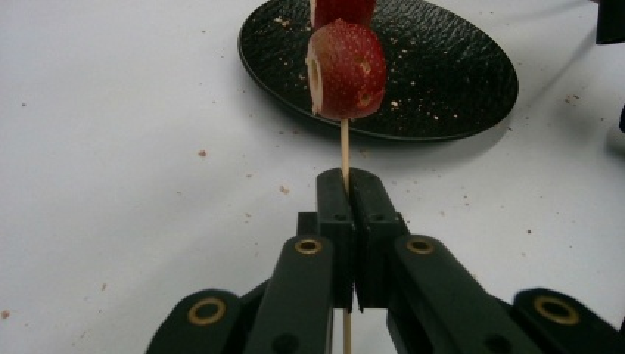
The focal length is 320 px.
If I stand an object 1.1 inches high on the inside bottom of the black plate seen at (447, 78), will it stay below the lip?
No.
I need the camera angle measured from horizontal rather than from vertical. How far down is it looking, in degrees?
51
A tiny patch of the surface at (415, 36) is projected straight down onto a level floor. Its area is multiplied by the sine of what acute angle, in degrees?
80
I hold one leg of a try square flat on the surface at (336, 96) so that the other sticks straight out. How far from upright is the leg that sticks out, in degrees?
89
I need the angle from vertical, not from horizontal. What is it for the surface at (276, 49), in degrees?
76
